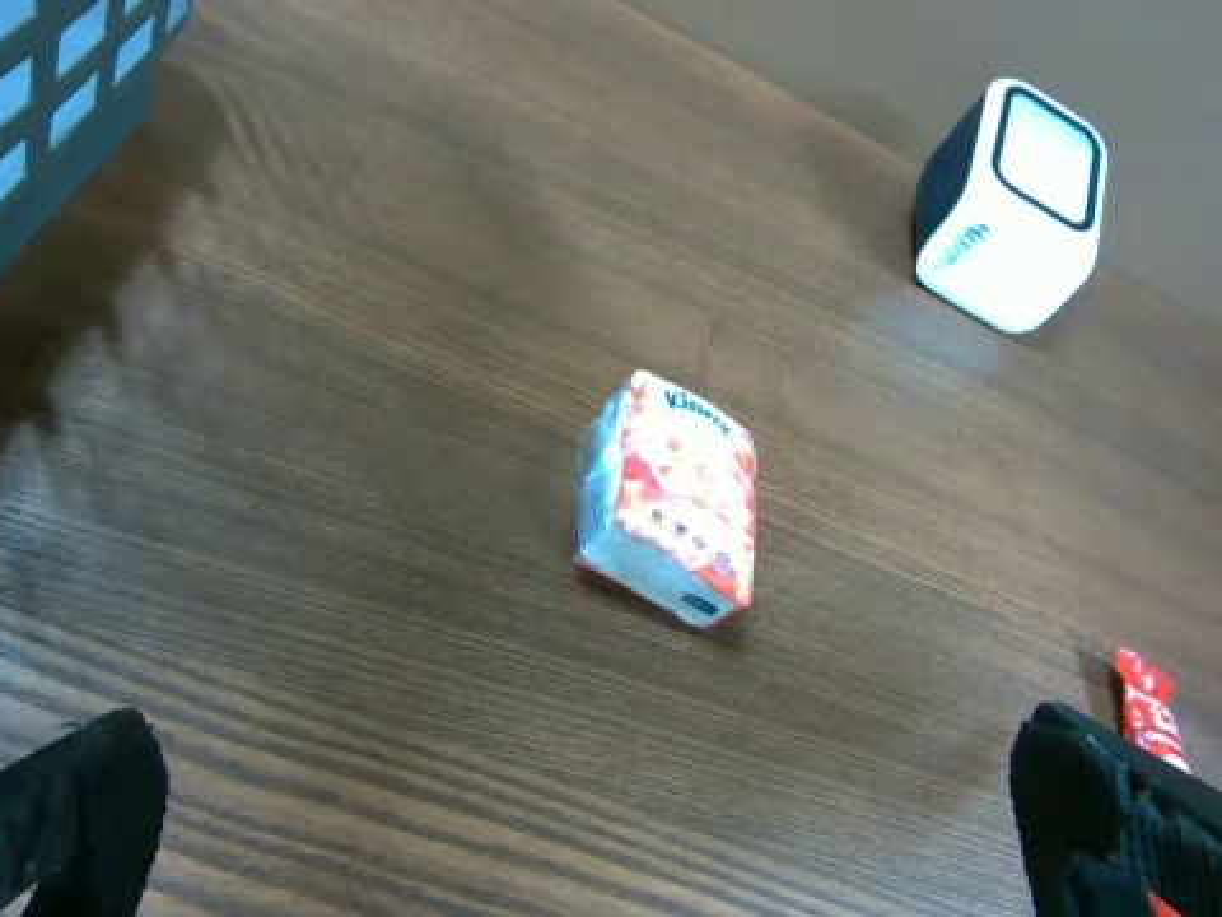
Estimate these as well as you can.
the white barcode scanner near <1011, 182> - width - 11.6 cm.
